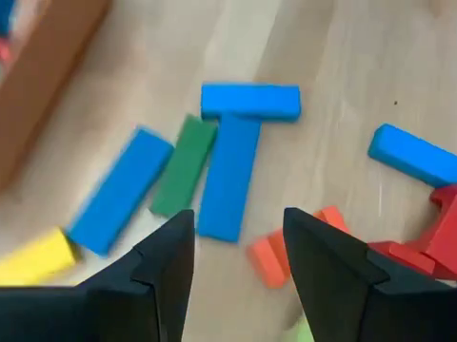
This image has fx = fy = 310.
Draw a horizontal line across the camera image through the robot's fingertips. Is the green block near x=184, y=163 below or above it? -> above
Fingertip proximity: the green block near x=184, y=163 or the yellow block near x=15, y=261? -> the green block
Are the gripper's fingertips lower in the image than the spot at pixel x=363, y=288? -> no
